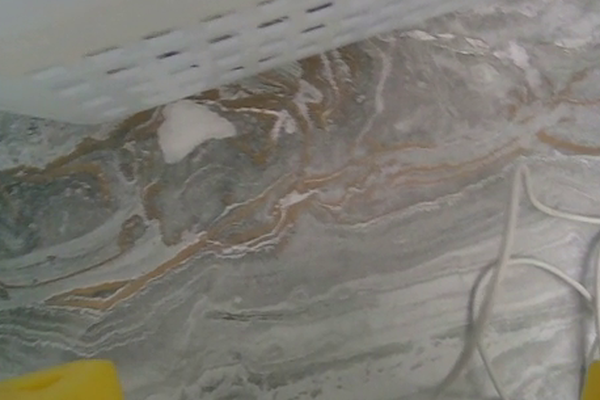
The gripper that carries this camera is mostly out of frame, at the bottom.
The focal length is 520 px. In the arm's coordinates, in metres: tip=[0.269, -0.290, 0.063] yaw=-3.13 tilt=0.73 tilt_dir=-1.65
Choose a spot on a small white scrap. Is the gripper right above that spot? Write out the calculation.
Small white scrap: at (189, 123)
Where the gripper would land: (336, 375)
Offset right in the image ≈ -0.043 m
Offset up in the image ≈ 0.070 m
Image right, in the arm's axes = (cos(yaw), sin(yaw)) = (cos(-3.13), sin(-3.13)) = (-1.000, -0.012)
Image up, in the arm's axes = (-sin(yaw), cos(yaw)) = (0.012, -1.000)
Move = offset right × image right + offset up × image up = -0.043 × (-1.000, -0.012) + 0.070 × (0.012, -1.000) = (0.044, -0.069) m
New position = tip + move = (0.269, -0.290) + (0.044, -0.069) = (0.313, -0.359) m
Length of the move = √(0.044² + (-0.069)²) = 0.082 m
Lined up (within 0.02 m)? 0.082 ≥ 0.02, so no
